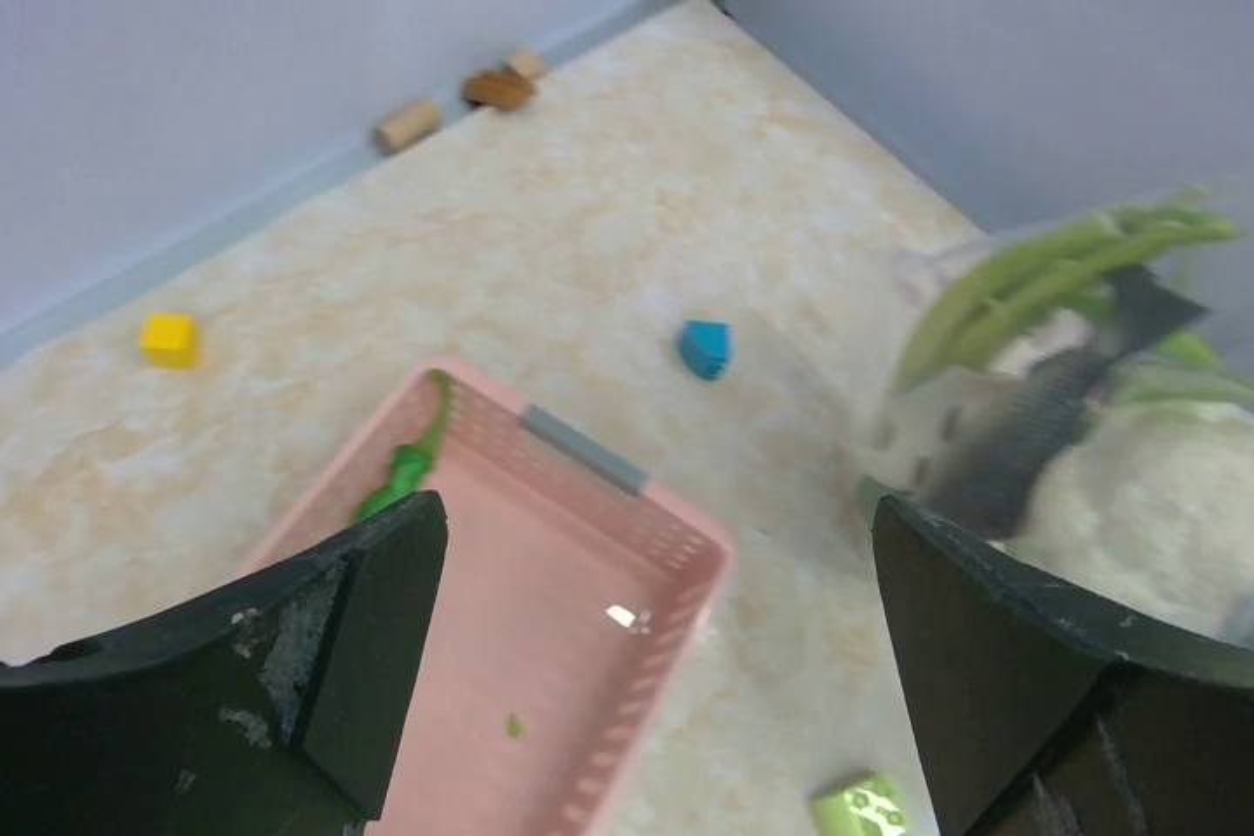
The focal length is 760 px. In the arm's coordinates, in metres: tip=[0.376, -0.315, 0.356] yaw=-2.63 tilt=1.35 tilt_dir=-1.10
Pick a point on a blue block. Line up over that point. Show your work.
Blue block: pixel (704, 335)
Spot straight below the gripper: (542, 709)
Offset right in the picture ≈ 0.094 m
Offset up in the picture ≈ 0.249 m
Picture right, in the arm's axes = (cos(yaw), sin(yaw)) = (cos(-2.63), sin(-2.63)) = (-0.872, -0.490)
Picture up, in the arm's axes = (-sin(yaw), cos(yaw)) = (0.490, -0.872)
Move = offset right × picture right + offset up × picture up = 0.094 × (-0.872, -0.490) + 0.249 × (0.490, -0.872) = (0.040, -0.263) m
Target = tip + move = (0.376, -0.315) + (0.040, -0.263) = (0.416, -0.578) m
Distance to move = √(0.040² + (-0.263)²) = 0.266 m
Lined up before moving (within 0.02 m)? 0.266 ≥ 0.02, so no
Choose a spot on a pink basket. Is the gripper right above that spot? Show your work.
Pink basket: pixel (587, 558)
Spot straight below the gripper: (542, 709)
Offset right in the picture ≈ 0.022 m
Offset up in the picture ≈ 0.092 m
Picture right, in the arm's axes = (cos(yaw), sin(yaw)) = (cos(-2.63), sin(-2.63)) = (-0.872, -0.490)
Picture up, in the arm's axes = (-sin(yaw), cos(yaw)) = (0.490, -0.872)
Move = offset right × picture right + offset up × picture up = 0.022 × (-0.872, -0.490) + 0.092 × (0.490, -0.872) = (0.026, -0.091) m
Target = tip + move = (0.376, -0.315) + (0.026, -0.091) = (0.402, -0.406) m
Distance to move = √(0.026² + (-0.091)²) = 0.095 m
Lined up (within 0.02 m)? 0.095 ≥ 0.02, so no
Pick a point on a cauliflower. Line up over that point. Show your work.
Cauliflower: pixel (1166, 504)
Spot straight below the gripper: (542, 709)
Offset right in the picture ≈ 0.212 m
Offset up in the picture ≈ 0.049 m
Picture right, in the arm's axes = (cos(yaw), sin(yaw)) = (cos(-2.63), sin(-2.63)) = (-0.872, -0.490)
Picture up, in the arm's axes = (-sin(yaw), cos(yaw)) = (0.490, -0.872)
Move = offset right × picture right + offset up × picture up = 0.212 × (-0.872, -0.490) + 0.049 × (0.490, -0.872) = (-0.161, -0.147) m
Target = tip + move = (0.376, -0.315) + (-0.161, -0.147) = (0.215, -0.462) m
Distance to move = √((-0.161)² + (-0.147)²) = 0.218 m
Lined up before moving (within 0.02 m)? 0.218 ≥ 0.02, so no
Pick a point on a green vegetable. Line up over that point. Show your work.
Green vegetable: pixel (411, 462)
Spot straight below the gripper: (542, 709)
Offset right in the picture ≈ -0.086 m
Offset up in the picture ≈ 0.120 m
Picture right, in the arm's axes = (cos(yaw), sin(yaw)) = (cos(-2.63), sin(-2.63)) = (-0.872, -0.490)
Picture up, in the arm's axes = (-sin(yaw), cos(yaw)) = (0.490, -0.872)
Move = offset right × picture right + offset up × picture up = -0.086 × (-0.872, -0.490) + 0.120 × (0.490, -0.872) = (0.134, -0.062) m
Target = tip + move = (0.376, -0.315) + (0.134, -0.062) = (0.510, -0.377) m
Distance to move = √(0.134² + (-0.062)²) = 0.148 m
Lined up before moving (within 0.02 m)? 0.148 ≥ 0.02, so no
